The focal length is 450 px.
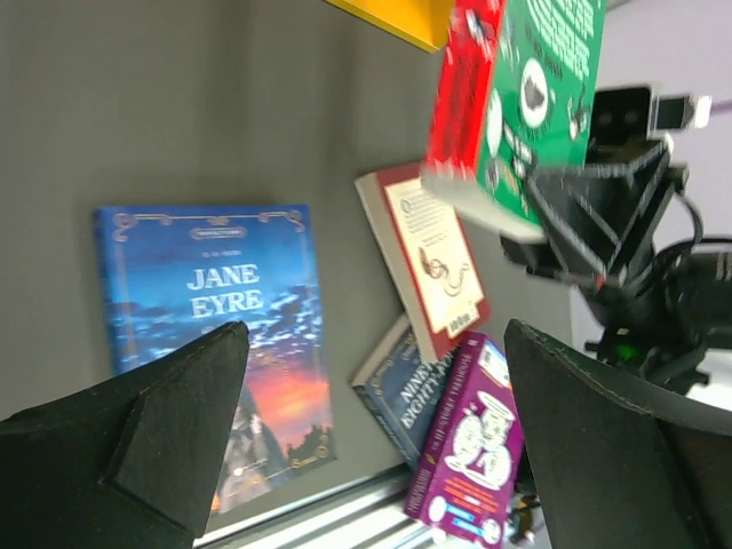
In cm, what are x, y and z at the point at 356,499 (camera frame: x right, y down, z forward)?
(-1.5, 20.8, 41.3)

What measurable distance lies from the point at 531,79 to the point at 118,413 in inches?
8.20

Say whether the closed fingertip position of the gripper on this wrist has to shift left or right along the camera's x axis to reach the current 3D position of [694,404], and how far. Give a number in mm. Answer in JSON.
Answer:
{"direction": "right", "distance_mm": 57}

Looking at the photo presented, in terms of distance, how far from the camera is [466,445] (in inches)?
18.20

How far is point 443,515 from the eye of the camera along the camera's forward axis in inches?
17.21

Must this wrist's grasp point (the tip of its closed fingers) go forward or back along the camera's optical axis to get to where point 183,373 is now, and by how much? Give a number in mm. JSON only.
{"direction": "back", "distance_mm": 48}

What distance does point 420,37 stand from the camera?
514 millimetres

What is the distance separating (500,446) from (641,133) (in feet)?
1.163

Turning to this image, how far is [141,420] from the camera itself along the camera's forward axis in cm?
8.4

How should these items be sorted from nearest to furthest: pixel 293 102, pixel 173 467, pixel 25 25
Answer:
pixel 173 467
pixel 25 25
pixel 293 102

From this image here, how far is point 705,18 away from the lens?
0.718 metres

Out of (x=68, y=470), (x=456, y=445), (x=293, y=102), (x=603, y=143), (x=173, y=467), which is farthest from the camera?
(x=456, y=445)

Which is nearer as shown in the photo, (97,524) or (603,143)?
(97,524)

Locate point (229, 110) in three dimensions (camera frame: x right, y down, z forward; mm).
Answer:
(-113, -131, 352)

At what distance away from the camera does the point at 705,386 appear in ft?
1.091

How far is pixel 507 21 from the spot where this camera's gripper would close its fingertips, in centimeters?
14.0

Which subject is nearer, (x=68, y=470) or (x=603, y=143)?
(x=68, y=470)

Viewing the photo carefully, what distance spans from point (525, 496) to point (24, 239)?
59.0 centimetres

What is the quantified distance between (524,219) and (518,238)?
0.094 feet

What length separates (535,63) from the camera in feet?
0.679

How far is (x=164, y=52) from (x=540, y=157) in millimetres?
274

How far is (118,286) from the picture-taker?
0.267 meters

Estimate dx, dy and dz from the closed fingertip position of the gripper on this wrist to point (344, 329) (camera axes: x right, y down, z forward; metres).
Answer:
(-0.026, 0.032, 0.268)

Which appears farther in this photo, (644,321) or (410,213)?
(410,213)

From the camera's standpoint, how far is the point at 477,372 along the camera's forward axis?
0.477 meters

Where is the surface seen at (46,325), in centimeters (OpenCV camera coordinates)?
(-19.2, 3.0, 26.0)

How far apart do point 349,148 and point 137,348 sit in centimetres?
26.6
